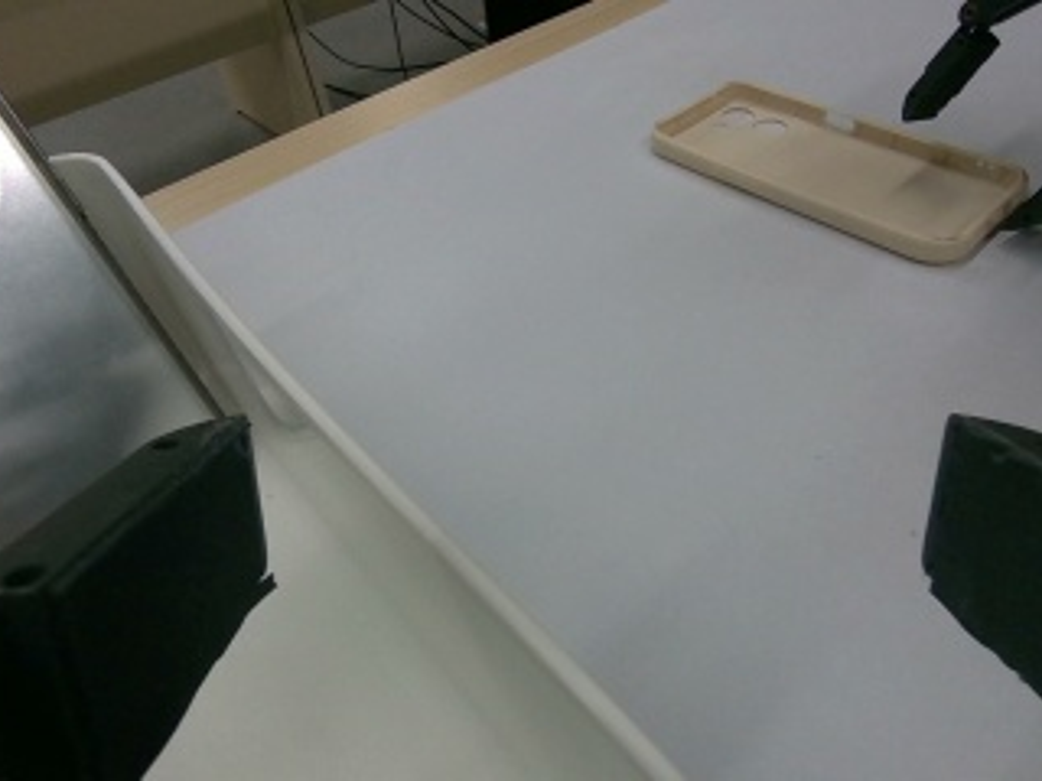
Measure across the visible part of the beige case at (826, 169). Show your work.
Real size ~ 17.5 cm
Opposite edges: (665, 120), (998, 222)
Size in pixels = sqrt((998 - 665)**2 + (222 - 120)**2) = 348 px
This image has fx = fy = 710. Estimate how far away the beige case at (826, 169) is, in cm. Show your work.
Distance = focal length * real size / size in pixels = 710 * 17.5 / 348 = 35.7 cm
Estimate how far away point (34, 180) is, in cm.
22.2
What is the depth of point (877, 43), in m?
0.452
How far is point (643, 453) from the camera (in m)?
0.247
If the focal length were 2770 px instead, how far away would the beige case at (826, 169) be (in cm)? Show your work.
Distance = focal length * real size / size in pixels = 2770 * 17.5 / 348 = 139.3 cm
